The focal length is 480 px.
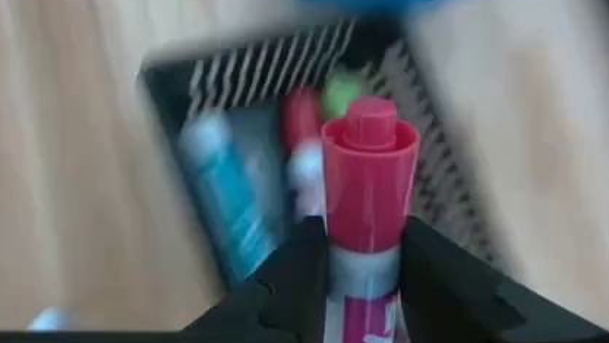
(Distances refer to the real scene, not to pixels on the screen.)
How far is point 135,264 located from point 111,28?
0.353 feet

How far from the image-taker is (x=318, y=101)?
22.2 cm

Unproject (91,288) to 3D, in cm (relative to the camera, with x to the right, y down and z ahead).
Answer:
(-8.7, 4.8, 19.9)

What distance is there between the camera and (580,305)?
27.7cm

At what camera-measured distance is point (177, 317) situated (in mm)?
208

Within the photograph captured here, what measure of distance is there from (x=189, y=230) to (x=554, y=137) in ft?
0.75

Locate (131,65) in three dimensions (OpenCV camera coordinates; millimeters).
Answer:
(-80, -49, 218)

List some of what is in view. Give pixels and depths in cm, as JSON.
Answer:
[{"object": "red-capped marker", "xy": [362, 236], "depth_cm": 9.2}]

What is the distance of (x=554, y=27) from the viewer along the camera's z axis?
309mm

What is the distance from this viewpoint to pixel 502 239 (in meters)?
0.27

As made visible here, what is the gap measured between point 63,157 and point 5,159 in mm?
22

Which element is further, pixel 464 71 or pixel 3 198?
pixel 464 71

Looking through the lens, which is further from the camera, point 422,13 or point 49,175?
point 422,13

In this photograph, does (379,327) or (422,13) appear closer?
(379,327)

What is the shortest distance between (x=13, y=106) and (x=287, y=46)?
0.12m

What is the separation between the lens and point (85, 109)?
209 millimetres

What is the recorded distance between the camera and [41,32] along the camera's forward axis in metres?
0.21

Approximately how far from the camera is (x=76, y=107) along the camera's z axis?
0.21 m
